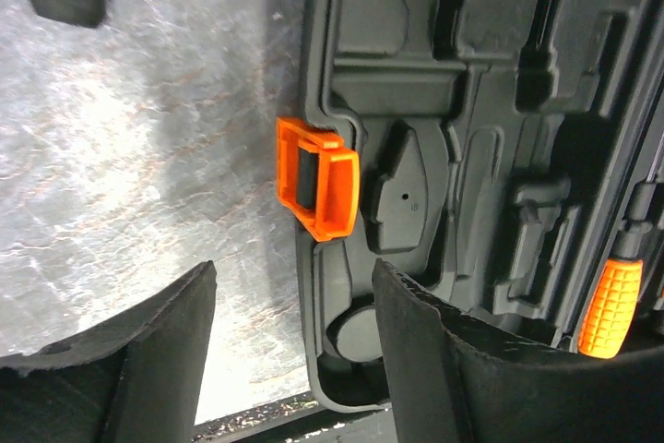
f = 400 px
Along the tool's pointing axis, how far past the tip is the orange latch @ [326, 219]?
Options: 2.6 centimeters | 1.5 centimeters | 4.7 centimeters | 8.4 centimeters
1.5 centimeters
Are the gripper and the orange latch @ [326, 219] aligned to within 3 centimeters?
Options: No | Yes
Yes
